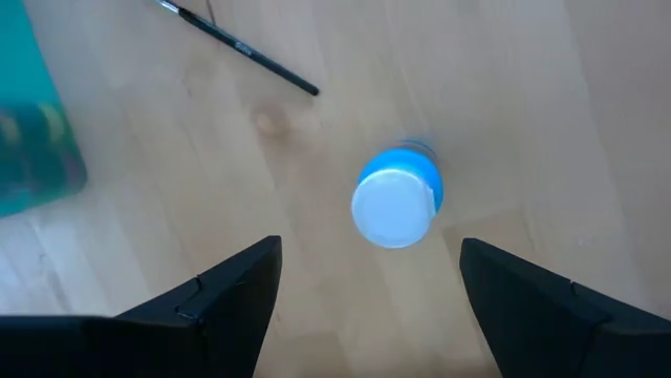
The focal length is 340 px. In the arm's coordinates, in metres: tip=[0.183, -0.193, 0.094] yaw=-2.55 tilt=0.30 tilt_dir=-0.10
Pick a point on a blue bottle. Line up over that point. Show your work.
Blue bottle: pixel (398, 197)
Spot straight below the gripper: (372, 245)
Gap right in the picture: about 0.008 m
Gap up in the picture: about 0.016 m
Picture right, in the arm's axes = (cos(yaw), sin(yaw)) = (cos(-2.55), sin(-2.55)) = (-0.830, -0.558)
Picture up, in the arm's axes = (-sin(yaw), cos(yaw)) = (0.558, -0.830)
Move = gap right * picture right + gap up * picture up = 0.008 * (-0.830, -0.558) + 0.016 * (0.558, -0.830) = (0.002, -0.018) m
Target = tip + move = (0.183, -0.193) + (0.002, -0.018) = (0.185, -0.211) m
Length of the move = sqrt(0.002^2 + (-0.018)^2) = 0.018 m
Lined up already (within 0.02 m)? 0.018 < 0.02, so yes
